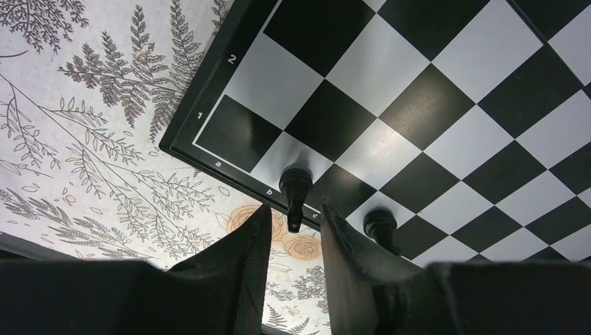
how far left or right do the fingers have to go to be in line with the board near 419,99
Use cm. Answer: 5.5 cm right
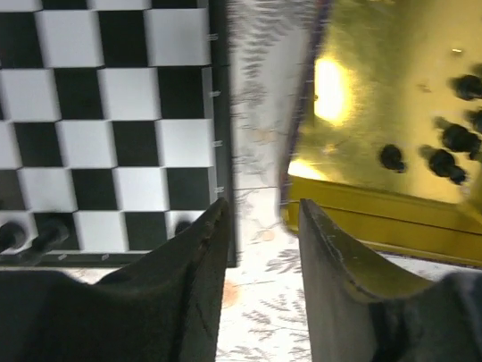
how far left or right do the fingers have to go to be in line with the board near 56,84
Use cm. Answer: 12.7 cm left
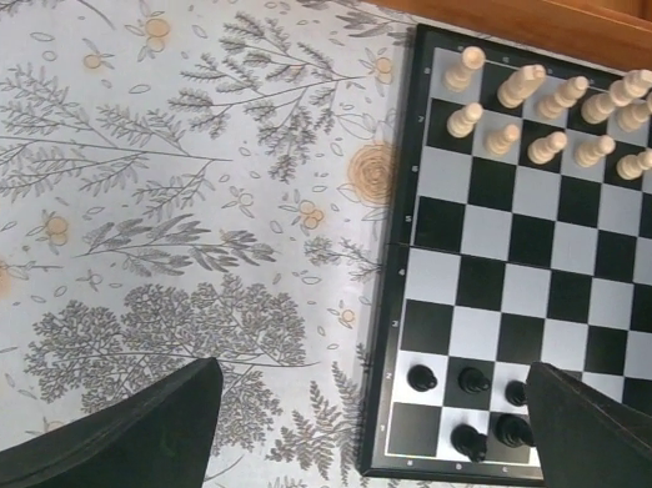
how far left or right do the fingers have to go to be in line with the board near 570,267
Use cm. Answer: 12.5 cm right
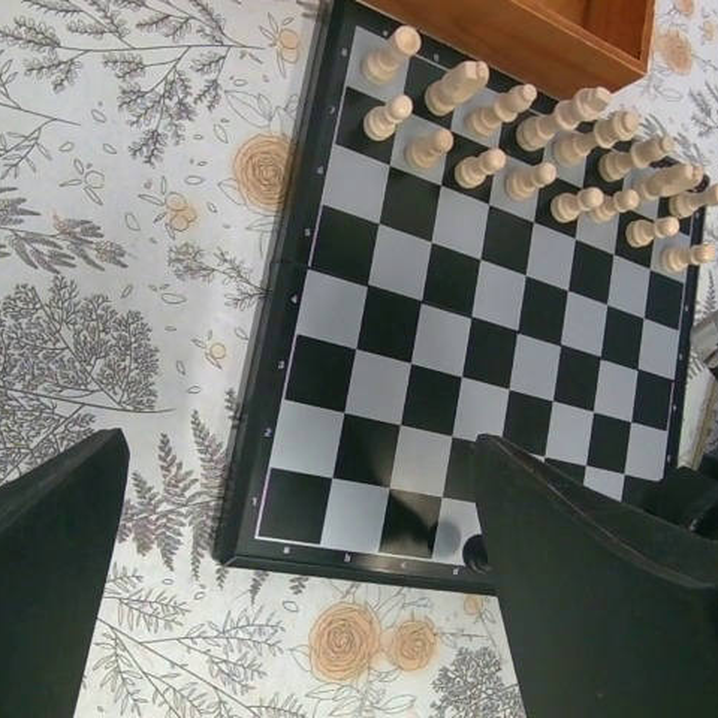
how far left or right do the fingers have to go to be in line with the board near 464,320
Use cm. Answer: 8.3 cm right
